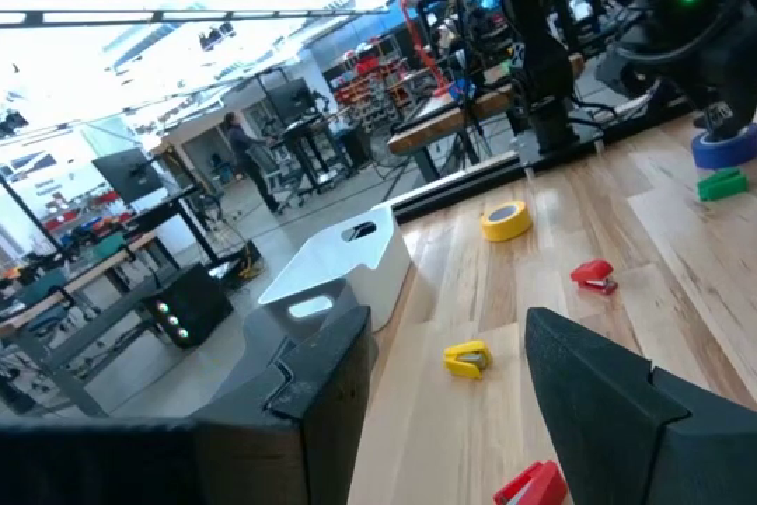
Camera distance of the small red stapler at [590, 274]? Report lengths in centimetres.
40 centimetres
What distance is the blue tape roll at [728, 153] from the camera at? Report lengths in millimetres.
467 millimetres
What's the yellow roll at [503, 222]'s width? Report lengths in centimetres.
6 centimetres
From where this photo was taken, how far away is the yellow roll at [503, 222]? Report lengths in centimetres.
56 centimetres
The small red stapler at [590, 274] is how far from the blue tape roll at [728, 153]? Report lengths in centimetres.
22 centimetres
